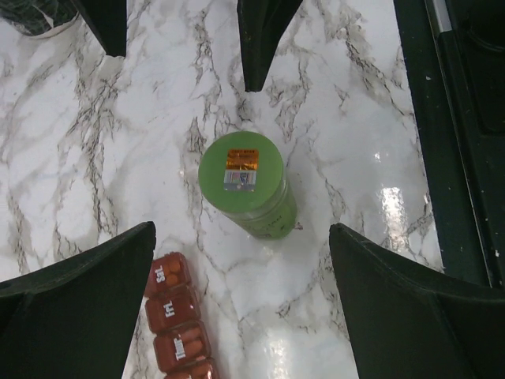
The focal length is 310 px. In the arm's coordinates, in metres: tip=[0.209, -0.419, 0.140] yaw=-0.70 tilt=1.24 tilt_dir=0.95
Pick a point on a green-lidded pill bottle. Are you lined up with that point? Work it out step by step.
Green-lidded pill bottle: pixel (241, 175)
Going straight down, the gripper lands at: (279, 263)
Offset right in the image ≈ -0.004 m
Offset up in the image ≈ 0.034 m
Image right, in the arm's axes = (cos(yaw), sin(yaw)) = (cos(-0.70), sin(-0.70)) = (0.765, -0.644)
Image up, in the arm's axes = (-sin(yaw), cos(yaw)) = (0.644, 0.765)
Move = offset right × image right + offset up × image up = -0.004 × (0.765, -0.644) + 0.034 × (0.644, 0.765) = (0.019, 0.029) m
Target = tip + move = (0.209, -0.419) + (0.019, 0.029) = (0.228, -0.390) m
Distance to move = √(0.019² + 0.029²) = 0.035 m
Lined up (within 0.02 m)? 0.035 ≥ 0.02, so no
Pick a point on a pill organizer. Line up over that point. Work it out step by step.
Pill organizer: pixel (175, 324)
Going straight down, the gripper lands at: (279, 263)
Offset right in the image ≈ -0.079 m
Offset up in the image ≈ -0.047 m
Image right, in the arm's axes = (cos(yaw), sin(yaw)) = (cos(-0.70), sin(-0.70)) = (0.765, -0.644)
Image up, in the arm's axes = (-sin(yaw), cos(yaw)) = (0.644, 0.765)
Move = offset right × image right + offset up × image up = -0.079 × (0.765, -0.644) + (-0.047) × (0.644, 0.765) = (-0.091, 0.015) m
Target = tip + move = (0.209, -0.419) + (-0.091, 0.015) = (0.118, -0.404) m
Distance to move = √((-0.091)² + 0.015²) = 0.092 m
Already lined up (within 0.02 m)? 0.092 ≥ 0.02, so no
